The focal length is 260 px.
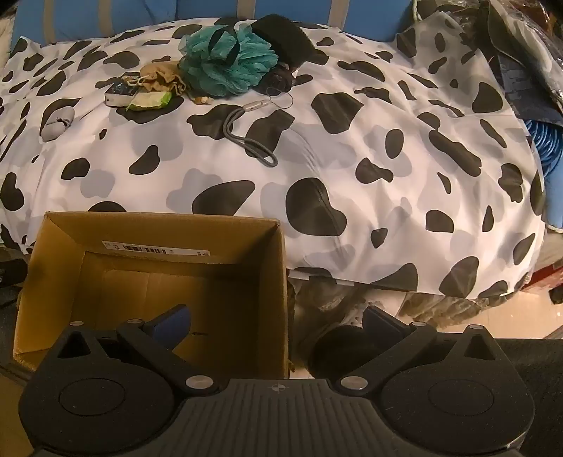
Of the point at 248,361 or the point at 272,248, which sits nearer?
the point at 272,248

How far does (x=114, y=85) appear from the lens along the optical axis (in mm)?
281

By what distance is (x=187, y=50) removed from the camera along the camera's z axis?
0.256m

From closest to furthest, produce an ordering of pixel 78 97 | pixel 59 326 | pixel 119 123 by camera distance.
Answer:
pixel 59 326 < pixel 119 123 < pixel 78 97

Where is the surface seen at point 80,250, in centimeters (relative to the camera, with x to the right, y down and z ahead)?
(-24.6, 0.8, 26.3)

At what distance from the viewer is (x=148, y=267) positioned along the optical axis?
33.6cm

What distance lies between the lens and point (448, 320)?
1.693 feet

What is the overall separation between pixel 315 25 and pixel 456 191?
500 mm

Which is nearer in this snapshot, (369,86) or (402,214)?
(402,214)

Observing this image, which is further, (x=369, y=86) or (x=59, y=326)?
(x=369, y=86)

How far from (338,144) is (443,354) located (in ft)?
0.850

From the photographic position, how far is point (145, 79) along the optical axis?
0.892 ft

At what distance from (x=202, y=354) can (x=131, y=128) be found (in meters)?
0.300

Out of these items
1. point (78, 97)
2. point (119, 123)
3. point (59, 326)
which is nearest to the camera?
point (59, 326)

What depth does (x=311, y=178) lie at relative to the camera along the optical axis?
268 millimetres

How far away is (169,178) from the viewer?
0.856 ft

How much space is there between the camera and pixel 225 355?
1.029 ft

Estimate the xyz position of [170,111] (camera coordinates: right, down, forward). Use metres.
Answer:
(-0.139, -0.172, 0.291)

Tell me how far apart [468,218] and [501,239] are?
0.085 m

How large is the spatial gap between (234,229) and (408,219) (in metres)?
0.193

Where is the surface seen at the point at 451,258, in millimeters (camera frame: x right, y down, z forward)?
(222, 18, 284)

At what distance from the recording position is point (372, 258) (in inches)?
11.62

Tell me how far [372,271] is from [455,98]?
0.401 m
